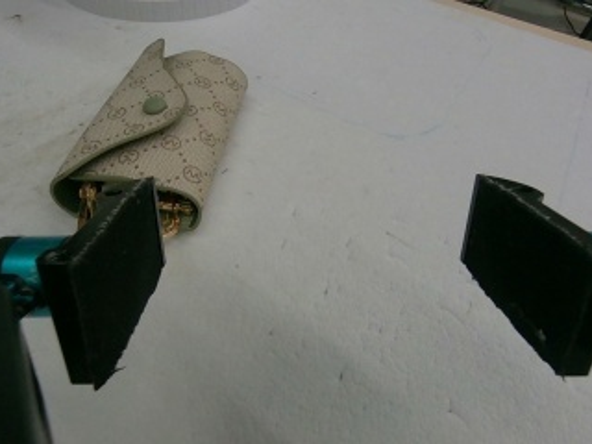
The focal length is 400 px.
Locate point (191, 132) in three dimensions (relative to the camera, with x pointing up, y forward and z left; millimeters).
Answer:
(40, 177, 47)

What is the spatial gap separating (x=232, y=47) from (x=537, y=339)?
0.258m

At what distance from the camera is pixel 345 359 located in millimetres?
142

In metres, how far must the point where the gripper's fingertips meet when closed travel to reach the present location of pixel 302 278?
0.052

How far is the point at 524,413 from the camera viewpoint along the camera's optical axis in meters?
0.136

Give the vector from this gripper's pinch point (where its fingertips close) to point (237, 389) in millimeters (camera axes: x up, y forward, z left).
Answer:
(-49, 19, 24)

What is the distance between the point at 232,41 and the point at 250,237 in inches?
6.87

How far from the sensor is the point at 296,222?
0.180 meters

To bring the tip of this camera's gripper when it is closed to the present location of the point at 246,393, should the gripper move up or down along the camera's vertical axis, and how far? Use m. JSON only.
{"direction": "down", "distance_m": 0.050}

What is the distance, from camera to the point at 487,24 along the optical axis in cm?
33.1

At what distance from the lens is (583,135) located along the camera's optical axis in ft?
0.796

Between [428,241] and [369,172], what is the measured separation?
4.7 cm

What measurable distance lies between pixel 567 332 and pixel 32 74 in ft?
0.938

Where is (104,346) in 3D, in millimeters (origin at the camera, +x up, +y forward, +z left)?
(-24, 76, 37)

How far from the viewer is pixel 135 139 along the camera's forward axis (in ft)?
0.548

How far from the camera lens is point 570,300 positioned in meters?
0.077

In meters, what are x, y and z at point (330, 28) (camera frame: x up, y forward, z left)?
(0.147, 0.305, -0.026)

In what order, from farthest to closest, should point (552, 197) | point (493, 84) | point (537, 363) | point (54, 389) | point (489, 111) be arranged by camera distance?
point (493, 84) > point (489, 111) > point (552, 197) > point (537, 363) > point (54, 389)

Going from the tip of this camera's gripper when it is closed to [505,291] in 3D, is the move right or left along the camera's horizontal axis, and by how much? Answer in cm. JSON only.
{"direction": "right", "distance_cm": 4.4}

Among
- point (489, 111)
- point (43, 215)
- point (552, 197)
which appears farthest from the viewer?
point (489, 111)

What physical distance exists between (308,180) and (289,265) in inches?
2.02

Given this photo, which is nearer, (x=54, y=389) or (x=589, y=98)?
(x=54, y=389)

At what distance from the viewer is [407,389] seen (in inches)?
5.42

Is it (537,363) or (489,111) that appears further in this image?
(489,111)

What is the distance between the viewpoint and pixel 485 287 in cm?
10.2

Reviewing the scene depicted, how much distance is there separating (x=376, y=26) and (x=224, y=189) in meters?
0.207

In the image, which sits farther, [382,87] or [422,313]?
[382,87]
